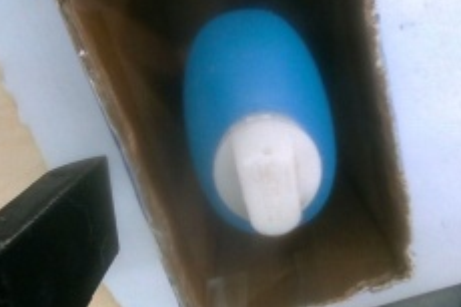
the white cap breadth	3.3 cm.
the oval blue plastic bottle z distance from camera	13.4 cm.
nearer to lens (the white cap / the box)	The white cap.
